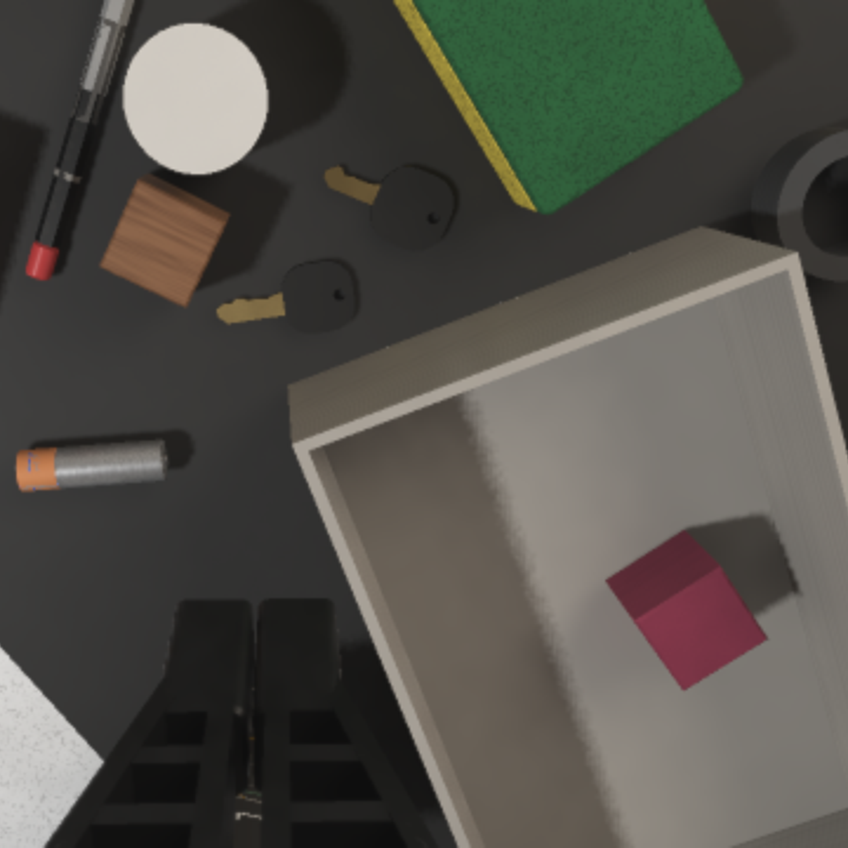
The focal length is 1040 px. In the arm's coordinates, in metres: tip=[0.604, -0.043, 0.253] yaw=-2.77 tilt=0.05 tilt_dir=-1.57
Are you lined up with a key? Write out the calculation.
Key: pixel (302, 300)
Spot straight below the gripper: (263, 307)
Gap right in the picture ≈ 0.014 m
Gap up in the picture ≈ 0.002 m
Picture right, in the arm's axes = (cos(yaw), sin(yaw)) = (cos(-2.77), sin(-2.77)) = (-0.932, -0.363)
Picture up, in the arm's axes = (-sin(yaw), cos(yaw)) = (0.363, -0.932)
Move = gap right * picture right + gap up * picture up = 0.014 * (-0.932, -0.363) + 0.002 * (0.363, -0.932) = (-0.012, -0.007) m
New position = tip + move = (0.604, -0.043) + (-0.012, -0.007) = (0.592, -0.050) m
Length of the move = sqrt((-0.012)^2 + (-0.007)^2) = 0.014 m
Lined up (within 0.02 m)? 0.014 < 0.02, so yes
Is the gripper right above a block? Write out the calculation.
Block: pixel (163, 239)
Spot straight below the gripper: (263, 307)
Gap right in the picture ≈ -0.029 m
Gap up in the picture ≈ 0.026 m
Picture right, in the arm's axes = (cos(yaw), sin(yaw)) = (cos(-2.77), sin(-2.77)) = (-0.932, -0.363)
Picture up, in the arm's axes = (-sin(yaw), cos(yaw)) = (0.363, -0.932)
Move = gap right * picture right + gap up * picture up = -0.029 * (-0.932, -0.363) + 0.026 * (0.363, -0.932) = (0.036, -0.014) m
New position = tip + move = (0.604, -0.043) + (0.036, -0.014) = (0.640, -0.057) m
Length of the move = sqrt(0.036^2 + (-0.014)^2) = 0.039 m
Lined up (within 0.02 m)? 0.039 >= 0.02, so no
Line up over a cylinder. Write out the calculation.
Cylinder: pixel (196, 97)
Spot straight below the gripper: (263, 307)
Gap right in the picture ≈ -0.018 m
Gap up in the picture ≈ 0.067 m
Picture right, in the arm's axes = (cos(yaw), sin(yaw)) = (cos(-2.77), sin(-2.77)) = (-0.932, -0.363)
Picture up, in the arm's axes = (-sin(yaw), cos(yaw)) = (0.363, -0.932)
Move = gap right * picture right + gap up * picture up = -0.018 * (-0.932, -0.363) + 0.067 * (0.363, -0.932) = (0.041, -0.056) m
New position = tip + move = (0.604, -0.043) + (0.041, -0.056) = (0.645, -0.099) m
Length of the move = sqrt(0.041^2 + (-0.056)^2) = 0.069 m
Lined up to begin with (within 0.02 m)? 0.069 >= 0.02, so no
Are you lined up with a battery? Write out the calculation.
Battery: pixel (93, 465)
Spot straight below the gripper: (263, 307)
Gap right in the picture ≈ -0.059 m
Gap up in the picture ≈ -0.052 m
Picture right, in the arm's axes = (cos(yaw), sin(yaw)) = (cos(-2.77), sin(-2.77)) = (-0.932, -0.363)
Picture up, in the arm's axes = (-sin(yaw), cos(yaw)) = (0.363, -0.932)
Move = gap right * picture right + gap up * picture up = -0.059 * (-0.932, -0.363) + (-0.052) * (0.363, -0.932) = (0.036, 0.070) m
New position = tip + move = (0.604, -0.043) + (0.036, 0.070) = (0.640, 0.027) m
Length of the move = sqrt(0.036^2 + 0.070^2) = 0.079 m
Lined up (within 0.02 m)? 0.079 >= 0.02, so no
